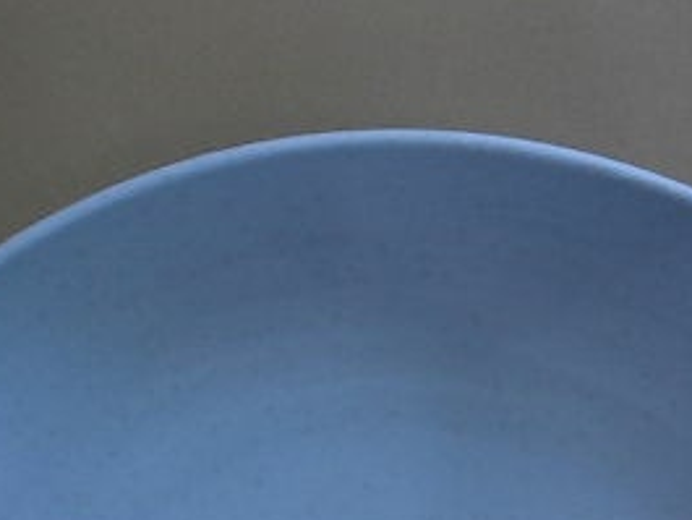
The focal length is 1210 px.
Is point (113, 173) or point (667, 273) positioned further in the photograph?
point (113, 173)

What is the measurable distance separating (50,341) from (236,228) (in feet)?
0.118

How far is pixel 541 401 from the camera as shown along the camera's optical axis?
20.5 centimetres

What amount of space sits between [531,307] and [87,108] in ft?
0.283

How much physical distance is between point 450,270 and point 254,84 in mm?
51

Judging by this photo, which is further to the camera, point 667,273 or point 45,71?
point 45,71

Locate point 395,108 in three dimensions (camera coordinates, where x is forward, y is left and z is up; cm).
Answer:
(21.5, -0.9, 2.7)

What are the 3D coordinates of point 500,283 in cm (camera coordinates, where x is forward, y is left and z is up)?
(19.8, -2.5, -0.4)

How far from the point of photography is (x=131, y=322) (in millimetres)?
198

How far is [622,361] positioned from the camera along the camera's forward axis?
201mm

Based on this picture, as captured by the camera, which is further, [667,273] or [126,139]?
[126,139]

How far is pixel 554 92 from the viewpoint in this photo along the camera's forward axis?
215mm

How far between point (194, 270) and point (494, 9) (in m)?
0.073

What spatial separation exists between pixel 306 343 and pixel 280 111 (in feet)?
0.140

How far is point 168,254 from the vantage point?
193 mm

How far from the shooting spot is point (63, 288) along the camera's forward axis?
0.632ft

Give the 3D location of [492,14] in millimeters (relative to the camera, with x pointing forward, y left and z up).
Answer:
(217, -26, 44)

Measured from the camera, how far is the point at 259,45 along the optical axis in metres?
0.217

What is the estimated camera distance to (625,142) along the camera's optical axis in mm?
214

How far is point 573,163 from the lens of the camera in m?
0.189

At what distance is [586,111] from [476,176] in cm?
3.6
